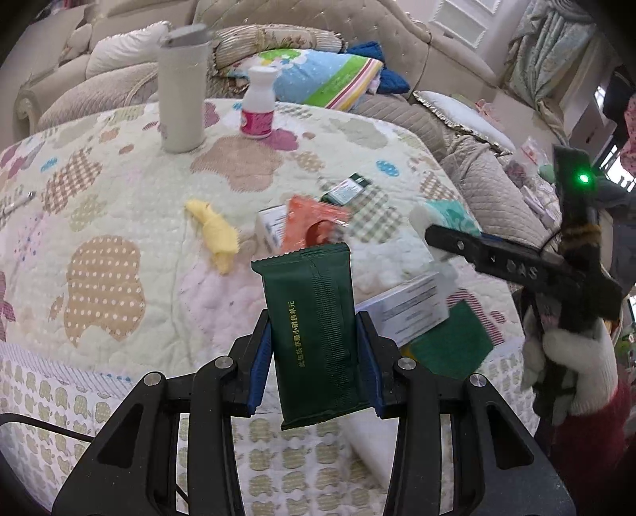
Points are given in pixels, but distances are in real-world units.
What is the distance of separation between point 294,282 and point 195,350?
0.111m

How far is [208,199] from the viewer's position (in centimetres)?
24.0

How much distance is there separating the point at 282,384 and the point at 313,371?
1.6cm

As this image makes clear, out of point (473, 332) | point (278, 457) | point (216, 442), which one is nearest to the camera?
point (216, 442)

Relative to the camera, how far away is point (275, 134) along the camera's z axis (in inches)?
13.41

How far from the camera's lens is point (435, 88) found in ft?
4.147

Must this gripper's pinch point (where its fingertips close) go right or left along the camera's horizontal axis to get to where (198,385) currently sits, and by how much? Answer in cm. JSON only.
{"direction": "left", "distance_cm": 3.7}

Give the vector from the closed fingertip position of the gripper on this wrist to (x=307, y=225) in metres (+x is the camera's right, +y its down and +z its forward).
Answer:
(-0.005, -0.059, 0.042)

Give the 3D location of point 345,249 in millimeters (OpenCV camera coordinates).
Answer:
(15, -5, 117)

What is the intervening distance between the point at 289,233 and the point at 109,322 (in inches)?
6.78

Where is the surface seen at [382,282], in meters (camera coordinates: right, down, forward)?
(0.067, 0.022, 0.237)

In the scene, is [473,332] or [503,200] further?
[503,200]

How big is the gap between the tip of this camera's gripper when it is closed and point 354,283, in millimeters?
105

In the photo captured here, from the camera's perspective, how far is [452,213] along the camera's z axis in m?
0.190

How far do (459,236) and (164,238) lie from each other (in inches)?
10.03

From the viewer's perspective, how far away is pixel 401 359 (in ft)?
0.260

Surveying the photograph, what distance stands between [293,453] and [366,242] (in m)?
0.214

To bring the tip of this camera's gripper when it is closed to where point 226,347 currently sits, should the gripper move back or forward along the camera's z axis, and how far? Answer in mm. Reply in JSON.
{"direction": "forward", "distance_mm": 38}

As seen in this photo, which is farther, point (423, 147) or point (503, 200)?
point (503, 200)

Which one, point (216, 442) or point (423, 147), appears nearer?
point (216, 442)

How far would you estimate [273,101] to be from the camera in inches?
11.45

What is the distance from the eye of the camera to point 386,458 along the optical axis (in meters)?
0.120

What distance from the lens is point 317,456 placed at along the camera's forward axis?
0.137 meters

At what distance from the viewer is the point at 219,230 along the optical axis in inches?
7.96

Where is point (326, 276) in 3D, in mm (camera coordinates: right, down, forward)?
(6, 8, 113)

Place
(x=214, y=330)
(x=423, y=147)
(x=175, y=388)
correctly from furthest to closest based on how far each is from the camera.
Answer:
1. (x=423, y=147)
2. (x=214, y=330)
3. (x=175, y=388)

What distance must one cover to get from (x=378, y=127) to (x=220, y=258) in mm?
439
